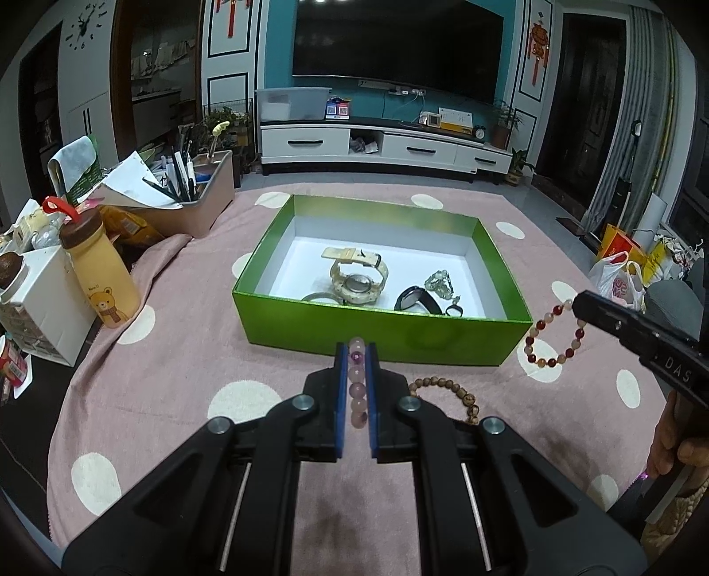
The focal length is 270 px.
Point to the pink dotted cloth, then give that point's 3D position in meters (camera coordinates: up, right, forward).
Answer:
[176, 354], at (-0.078, -0.189, 0.237)

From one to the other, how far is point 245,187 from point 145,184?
57.53 inches

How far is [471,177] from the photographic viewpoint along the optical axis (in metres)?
2.021

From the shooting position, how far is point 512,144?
2102 millimetres

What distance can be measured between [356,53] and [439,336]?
209.2 cm

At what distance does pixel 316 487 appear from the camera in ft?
0.541

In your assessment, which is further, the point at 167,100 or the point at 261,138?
the point at 167,100

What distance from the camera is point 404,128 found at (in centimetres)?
169.1

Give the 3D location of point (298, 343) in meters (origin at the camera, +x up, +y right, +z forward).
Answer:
(-0.059, -0.053, 0.252)

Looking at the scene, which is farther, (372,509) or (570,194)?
(570,194)

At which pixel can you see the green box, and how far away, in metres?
(380,330), 0.229 metres

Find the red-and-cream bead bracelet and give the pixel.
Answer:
(551, 339)

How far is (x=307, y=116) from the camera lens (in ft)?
5.151

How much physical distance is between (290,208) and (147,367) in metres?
0.275

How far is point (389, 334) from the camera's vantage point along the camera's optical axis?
0.231m

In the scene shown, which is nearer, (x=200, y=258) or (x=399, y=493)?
(x=399, y=493)

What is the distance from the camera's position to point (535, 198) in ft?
6.853

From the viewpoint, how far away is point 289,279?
338mm

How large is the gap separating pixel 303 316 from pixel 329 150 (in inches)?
69.28

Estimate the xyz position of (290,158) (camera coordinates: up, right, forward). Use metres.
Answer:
(0.840, -0.438, 1.701)

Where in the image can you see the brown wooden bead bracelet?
[446,394]

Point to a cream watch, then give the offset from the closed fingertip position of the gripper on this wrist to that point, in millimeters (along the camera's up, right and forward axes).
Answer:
(356, 278), offset (38, 3, 196)
